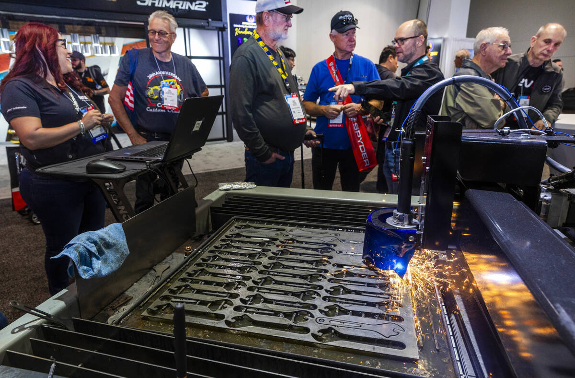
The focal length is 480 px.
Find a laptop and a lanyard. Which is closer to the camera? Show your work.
Laptop: at (180, 135), depth ≈ 166.5 cm
Lanyard: at (273, 60), depth ≈ 258.0 cm
Comparison: 166.5 < 258.0
Closer to the camera: laptop
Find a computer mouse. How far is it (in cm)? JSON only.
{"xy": [104, 167], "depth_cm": 153.6}
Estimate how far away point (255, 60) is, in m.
2.453
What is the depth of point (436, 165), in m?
1.150
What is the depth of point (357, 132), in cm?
316.4
